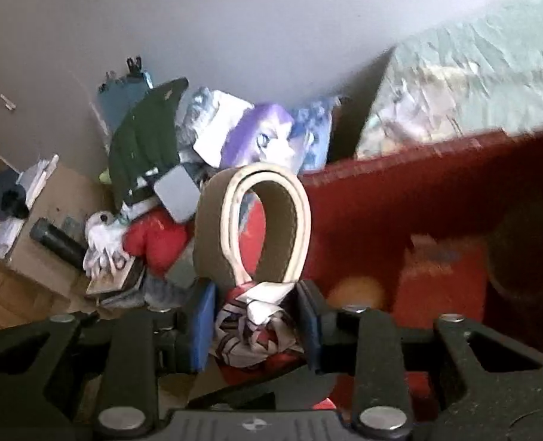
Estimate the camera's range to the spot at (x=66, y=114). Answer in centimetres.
Estimated at 144.3 cm.
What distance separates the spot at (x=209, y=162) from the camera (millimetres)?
755 mm, roughly.
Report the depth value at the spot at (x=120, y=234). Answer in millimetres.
Looks like 927 mm.
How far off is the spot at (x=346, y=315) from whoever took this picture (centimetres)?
About 10.3 cm.
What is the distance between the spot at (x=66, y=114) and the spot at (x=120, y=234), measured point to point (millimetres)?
Approximately 771 mm.
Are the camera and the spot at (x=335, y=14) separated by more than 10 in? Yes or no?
Yes
